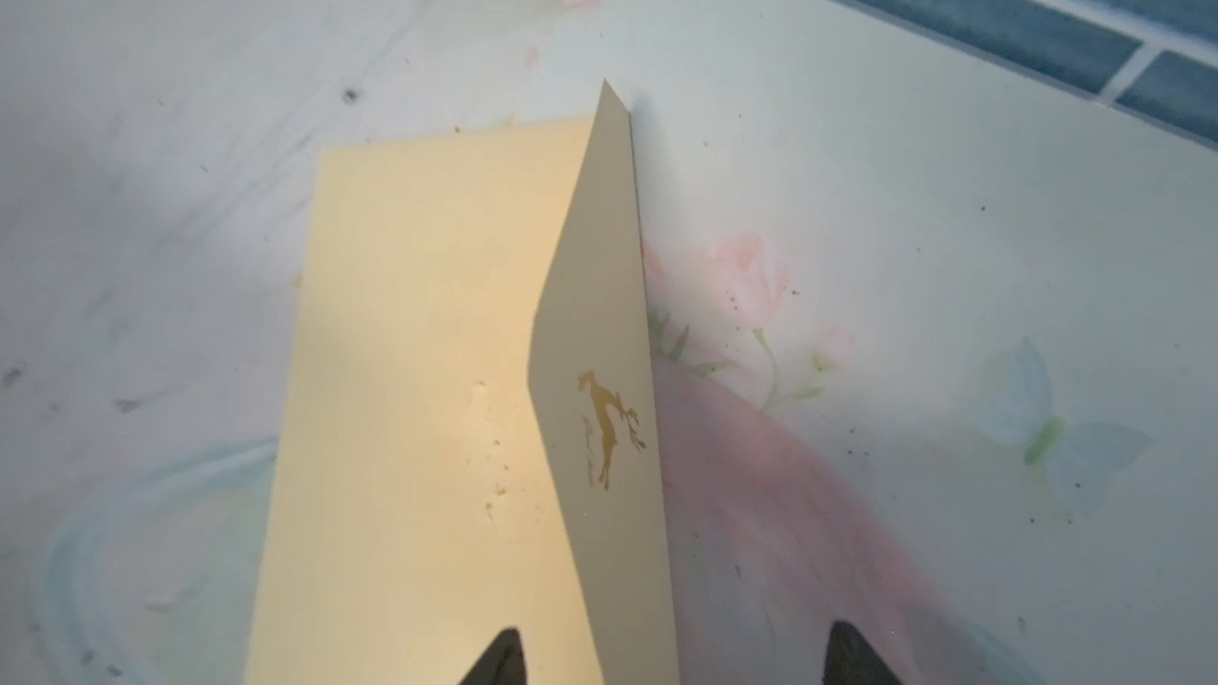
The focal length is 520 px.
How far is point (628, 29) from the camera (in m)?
0.201
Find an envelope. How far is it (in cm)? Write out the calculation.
Location: (414, 394)
Opposite edges: (282, 438), (657, 438)
Span in pixels = 657 - 282 = 375 px
True span ~ 11.2 cm
Distance = focal length * true span / span in pixels = 520 * 11.2 / 375 = 15.5 cm
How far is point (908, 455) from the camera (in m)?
0.145
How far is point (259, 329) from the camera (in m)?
0.165
